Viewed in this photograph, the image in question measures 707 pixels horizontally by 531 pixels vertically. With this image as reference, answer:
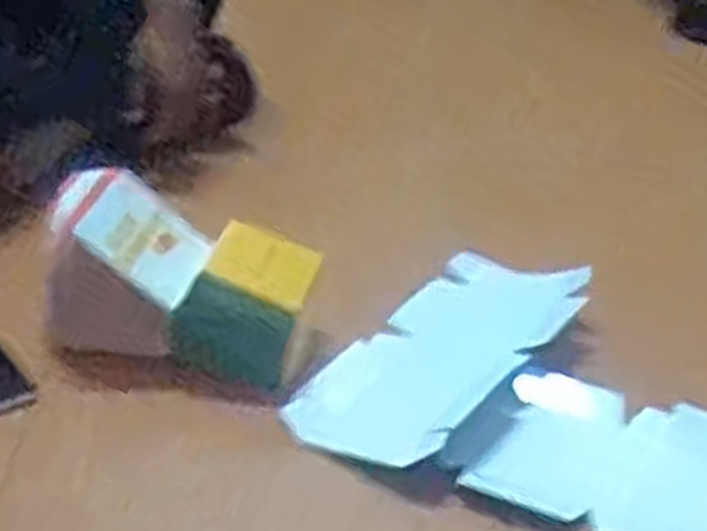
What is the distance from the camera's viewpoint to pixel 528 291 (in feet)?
3.482

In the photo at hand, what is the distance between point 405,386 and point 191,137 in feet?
1.610

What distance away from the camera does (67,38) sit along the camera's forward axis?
1208mm

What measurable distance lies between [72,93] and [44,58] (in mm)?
44

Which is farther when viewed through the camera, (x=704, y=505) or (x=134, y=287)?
(x=134, y=287)

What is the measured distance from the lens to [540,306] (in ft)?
3.405

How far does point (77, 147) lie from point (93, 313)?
0.276 m

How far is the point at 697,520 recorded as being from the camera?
0.860 metres

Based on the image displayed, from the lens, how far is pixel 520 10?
171.9cm

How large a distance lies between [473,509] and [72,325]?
388 millimetres

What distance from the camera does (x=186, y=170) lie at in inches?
52.59

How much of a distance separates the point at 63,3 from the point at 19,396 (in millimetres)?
448

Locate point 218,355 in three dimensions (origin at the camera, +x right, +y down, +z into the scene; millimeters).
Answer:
(-117, 79, 991)

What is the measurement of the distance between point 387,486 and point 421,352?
0.514 ft

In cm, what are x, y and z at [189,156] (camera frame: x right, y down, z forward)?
(-18.7, -12.4, 133.3)

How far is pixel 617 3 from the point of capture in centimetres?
179.3

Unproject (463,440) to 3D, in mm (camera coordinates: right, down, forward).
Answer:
(90, 143, 917)

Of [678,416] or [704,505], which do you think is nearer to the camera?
[704,505]

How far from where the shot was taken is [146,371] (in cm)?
99.7

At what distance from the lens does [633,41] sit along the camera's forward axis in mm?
1709
